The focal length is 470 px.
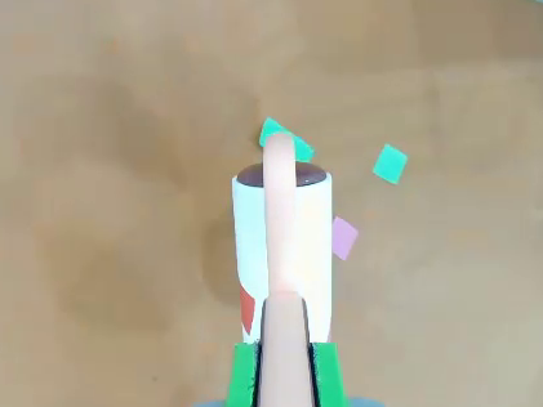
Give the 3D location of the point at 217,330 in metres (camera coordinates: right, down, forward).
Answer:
(-0.034, 0.079, 0.282)

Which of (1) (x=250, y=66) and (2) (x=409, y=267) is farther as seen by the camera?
(2) (x=409, y=267)

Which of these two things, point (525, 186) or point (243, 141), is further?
point (525, 186)

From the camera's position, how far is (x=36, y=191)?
0.224 metres

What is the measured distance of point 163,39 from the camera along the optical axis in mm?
242

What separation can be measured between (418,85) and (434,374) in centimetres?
25.1

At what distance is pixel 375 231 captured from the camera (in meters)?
0.326

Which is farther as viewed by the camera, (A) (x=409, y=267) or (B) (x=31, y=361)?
(A) (x=409, y=267)

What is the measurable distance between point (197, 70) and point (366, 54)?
0.118 m

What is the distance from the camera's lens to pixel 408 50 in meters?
0.317

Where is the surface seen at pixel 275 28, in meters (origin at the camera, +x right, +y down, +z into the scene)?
(0.002, -0.106, 0.270)

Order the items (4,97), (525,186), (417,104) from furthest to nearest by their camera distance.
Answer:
(525,186), (417,104), (4,97)

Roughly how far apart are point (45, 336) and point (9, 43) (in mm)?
161

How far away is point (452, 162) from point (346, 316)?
0.147 m

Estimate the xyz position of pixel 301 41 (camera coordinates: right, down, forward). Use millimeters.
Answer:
(18, -101, 279)

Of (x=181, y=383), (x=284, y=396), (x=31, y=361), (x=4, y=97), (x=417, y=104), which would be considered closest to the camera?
(x=284, y=396)

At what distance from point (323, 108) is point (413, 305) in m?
0.174

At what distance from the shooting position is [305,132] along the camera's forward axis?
289mm

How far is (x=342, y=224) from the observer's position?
1.024ft

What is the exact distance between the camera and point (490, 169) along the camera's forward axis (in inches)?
14.75

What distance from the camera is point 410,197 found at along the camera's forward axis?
1.104ft

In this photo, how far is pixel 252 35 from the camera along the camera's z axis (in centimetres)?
26.4

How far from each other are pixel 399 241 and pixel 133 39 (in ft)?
0.752
